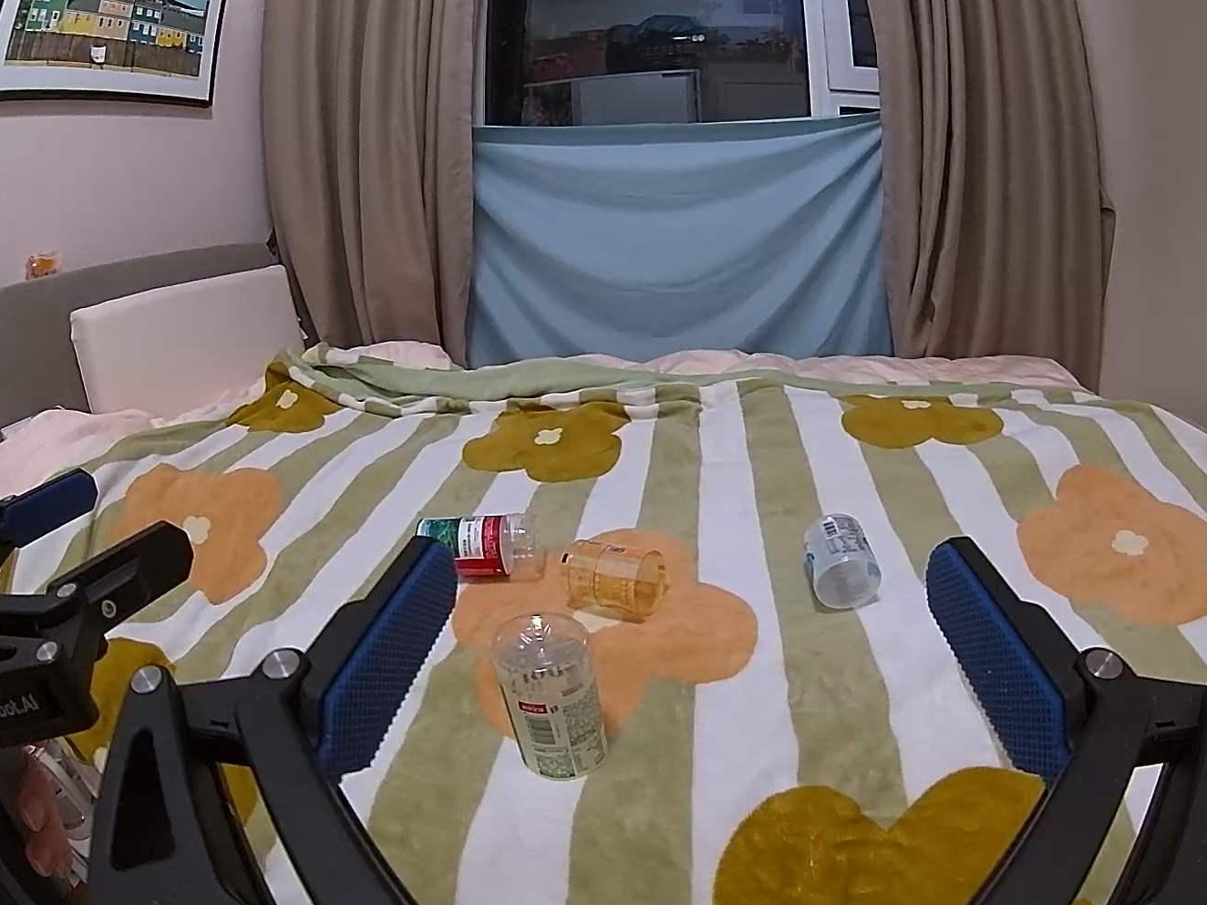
**Question:** In a pixel editor, which arrow, left or right, would you hold to drag a marker placed on the blue-label cup at [840, 561] over to the red-and-green-label cup at [482, 544]?
**Answer:** left

**Question:** A cursor meant for the blue-label cup at [840, 561] was placed on the orange cup at [615, 579] by mistake. Which direction, as seen in this photo, corrects it: right or left?
**Answer:** right

**Question:** First claim: the red-and-green-label cup at [482, 544] is nearer the camera than the green-label cup at [556, 695]. Second claim: the green-label cup at [556, 695] is nearer the camera than the red-and-green-label cup at [482, 544]. Which is true, the second claim or the first claim?
**Answer:** the second claim

